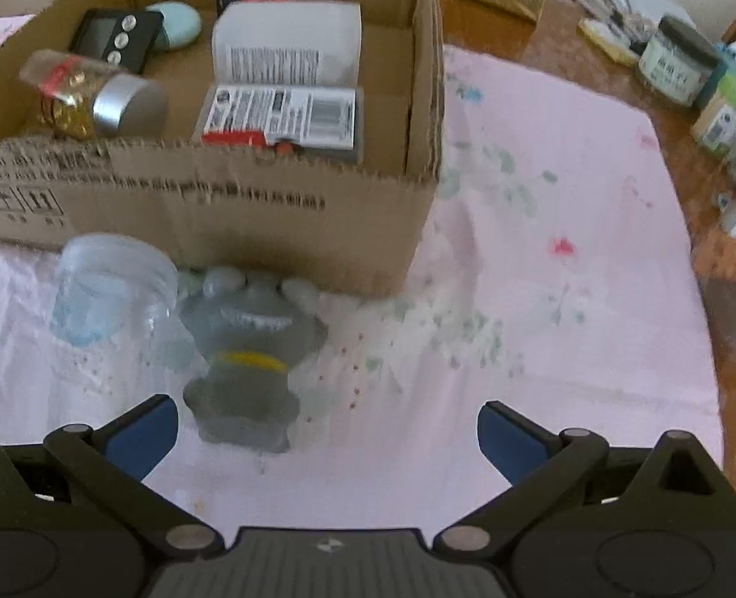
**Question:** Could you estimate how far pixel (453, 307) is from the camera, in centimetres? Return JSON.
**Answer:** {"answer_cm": 21.6}

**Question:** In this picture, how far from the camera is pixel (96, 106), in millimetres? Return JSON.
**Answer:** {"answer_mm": 182}

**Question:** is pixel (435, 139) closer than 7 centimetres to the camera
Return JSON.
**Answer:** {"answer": false}

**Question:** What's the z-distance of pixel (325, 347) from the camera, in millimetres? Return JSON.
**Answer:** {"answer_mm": 197}

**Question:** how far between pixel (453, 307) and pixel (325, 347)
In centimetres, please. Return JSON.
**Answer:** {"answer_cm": 6.3}

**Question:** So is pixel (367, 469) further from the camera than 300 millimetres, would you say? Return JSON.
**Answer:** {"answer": false}

